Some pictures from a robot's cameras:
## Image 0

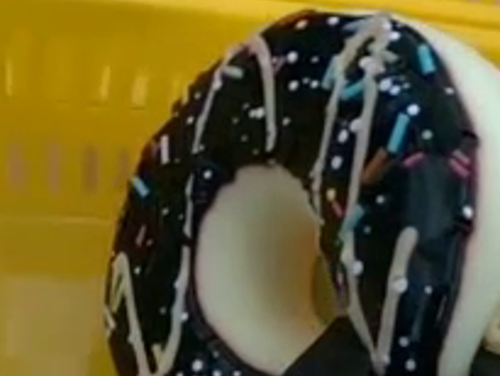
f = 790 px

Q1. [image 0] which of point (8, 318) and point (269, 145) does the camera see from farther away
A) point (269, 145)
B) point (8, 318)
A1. B) point (8, 318)

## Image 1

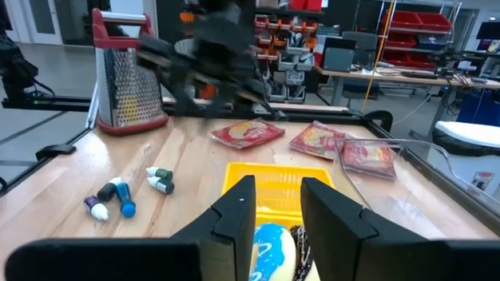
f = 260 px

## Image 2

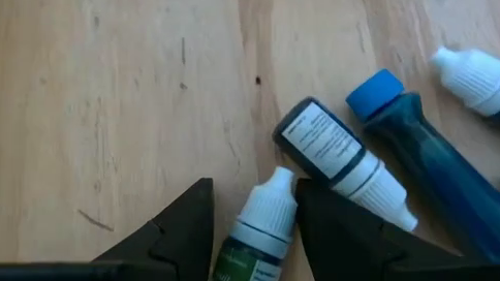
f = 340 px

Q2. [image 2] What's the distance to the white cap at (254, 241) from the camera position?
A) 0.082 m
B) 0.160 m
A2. A) 0.082 m

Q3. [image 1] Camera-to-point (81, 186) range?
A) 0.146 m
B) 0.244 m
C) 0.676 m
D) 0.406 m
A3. D) 0.406 m

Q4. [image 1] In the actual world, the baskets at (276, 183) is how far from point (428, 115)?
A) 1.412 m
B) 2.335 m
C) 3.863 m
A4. C) 3.863 m

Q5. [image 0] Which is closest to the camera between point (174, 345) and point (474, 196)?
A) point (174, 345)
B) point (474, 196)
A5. B) point (474, 196)

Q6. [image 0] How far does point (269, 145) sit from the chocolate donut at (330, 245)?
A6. 0.019 m

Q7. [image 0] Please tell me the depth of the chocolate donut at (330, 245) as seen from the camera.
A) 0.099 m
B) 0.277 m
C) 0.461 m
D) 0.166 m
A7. A) 0.099 m

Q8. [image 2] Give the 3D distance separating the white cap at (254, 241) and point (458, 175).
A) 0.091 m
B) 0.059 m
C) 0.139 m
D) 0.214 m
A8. B) 0.059 m

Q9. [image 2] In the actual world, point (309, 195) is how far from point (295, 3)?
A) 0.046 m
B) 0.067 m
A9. B) 0.067 m

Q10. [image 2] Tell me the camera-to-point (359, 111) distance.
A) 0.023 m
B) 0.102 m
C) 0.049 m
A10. B) 0.102 m

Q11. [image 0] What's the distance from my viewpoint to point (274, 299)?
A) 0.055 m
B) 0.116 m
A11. B) 0.116 m

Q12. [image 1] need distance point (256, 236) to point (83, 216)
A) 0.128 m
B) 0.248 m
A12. B) 0.248 m

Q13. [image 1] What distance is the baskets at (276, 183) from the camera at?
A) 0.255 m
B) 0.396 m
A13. B) 0.396 m

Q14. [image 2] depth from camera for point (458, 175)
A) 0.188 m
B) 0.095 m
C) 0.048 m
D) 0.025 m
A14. B) 0.095 m

